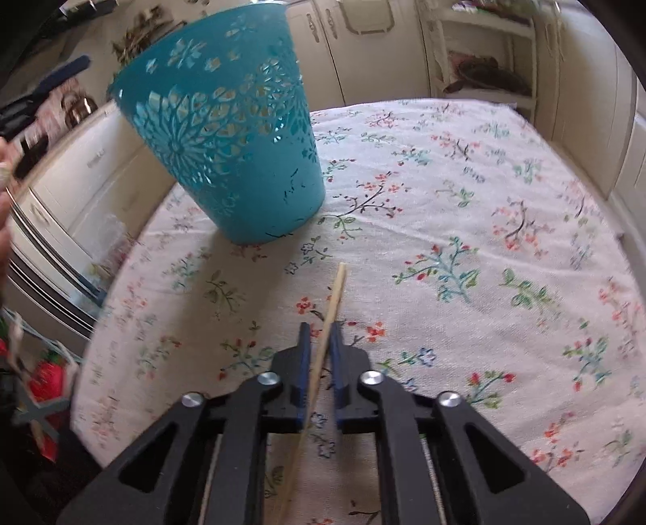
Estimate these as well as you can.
Query: Give me the range from the camera to the surface at (254,261). Tell me briefly.
Result: 17.9 cm from the camera.
Query: What's the additional depth of the surface at (315,69) compared with the surface at (475,97)? Tell me briefly.
Result: Just about 24.5 cm.
Query: Please tell me the depth of the surface at (394,332) as seen from the camera. Tell me briefly.
Result: 12.1 cm or so.
Query: For the surface at (320,80) and the surface at (493,286), whose distance to the camera is larger? Answer in a sentence.
Result: I think the surface at (320,80).
Query: Give me the range from the camera to the surface at (185,125). Answer in a sentence.
Result: I'd say 9.9 cm.
Query: Kindly provide the distance between the surface at (185,125) and the surface at (254,261). Tell me briefly.
Result: Roughly 10.8 cm in a straight line.
